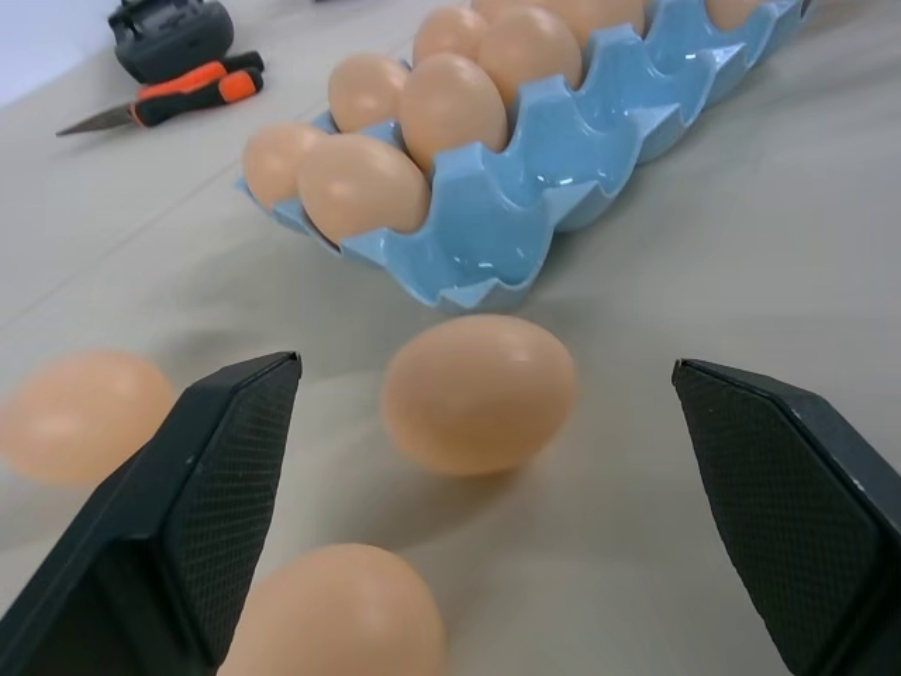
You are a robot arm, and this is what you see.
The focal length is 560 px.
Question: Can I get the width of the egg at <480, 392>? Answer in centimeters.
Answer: 4.7 centimeters

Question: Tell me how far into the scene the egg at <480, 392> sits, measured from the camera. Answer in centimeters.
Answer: 12.1 centimeters

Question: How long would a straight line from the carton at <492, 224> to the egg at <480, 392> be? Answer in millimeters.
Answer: 77 millimeters

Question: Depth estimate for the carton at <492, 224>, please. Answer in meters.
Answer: 0.180 meters

